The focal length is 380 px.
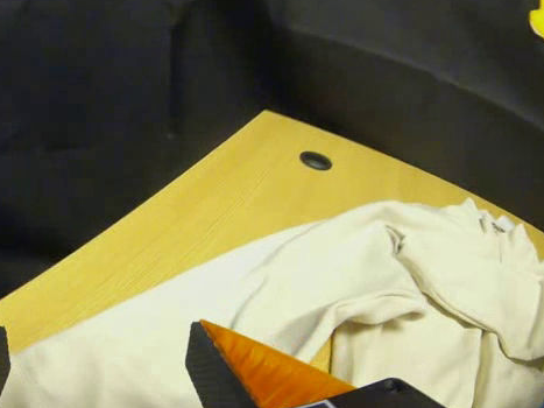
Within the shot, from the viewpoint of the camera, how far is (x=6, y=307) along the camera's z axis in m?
0.22

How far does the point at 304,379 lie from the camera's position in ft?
0.36

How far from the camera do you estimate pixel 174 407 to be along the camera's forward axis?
0.694 ft

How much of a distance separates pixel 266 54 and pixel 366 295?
0.56 metres

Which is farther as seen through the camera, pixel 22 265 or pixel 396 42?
pixel 22 265

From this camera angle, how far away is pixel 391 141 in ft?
2.22

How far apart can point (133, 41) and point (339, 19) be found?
1.373ft

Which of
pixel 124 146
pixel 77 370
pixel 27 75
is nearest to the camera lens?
pixel 77 370

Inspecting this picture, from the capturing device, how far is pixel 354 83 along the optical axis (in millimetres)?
643

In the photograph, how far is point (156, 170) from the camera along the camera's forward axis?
89.0 cm

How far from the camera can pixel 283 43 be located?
64.8 cm

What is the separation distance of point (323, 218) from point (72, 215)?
2.234 feet

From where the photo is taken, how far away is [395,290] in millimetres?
308

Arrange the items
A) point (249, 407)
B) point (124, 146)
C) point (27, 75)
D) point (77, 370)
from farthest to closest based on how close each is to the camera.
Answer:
point (124, 146) → point (27, 75) → point (77, 370) → point (249, 407)

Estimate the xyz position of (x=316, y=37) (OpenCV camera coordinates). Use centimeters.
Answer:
(10.7, -32.4, 61.8)

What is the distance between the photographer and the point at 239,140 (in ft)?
1.89

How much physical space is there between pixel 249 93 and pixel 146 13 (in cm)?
28.4

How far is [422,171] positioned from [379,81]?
19.4 cm

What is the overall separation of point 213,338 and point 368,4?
2.093ft

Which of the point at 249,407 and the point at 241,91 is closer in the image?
the point at 249,407

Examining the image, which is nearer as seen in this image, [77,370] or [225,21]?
[77,370]

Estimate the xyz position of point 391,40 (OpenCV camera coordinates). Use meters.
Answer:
(0.240, -0.296, 0.575)

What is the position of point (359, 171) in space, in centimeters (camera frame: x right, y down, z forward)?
(14.3, -5.3, 58.6)
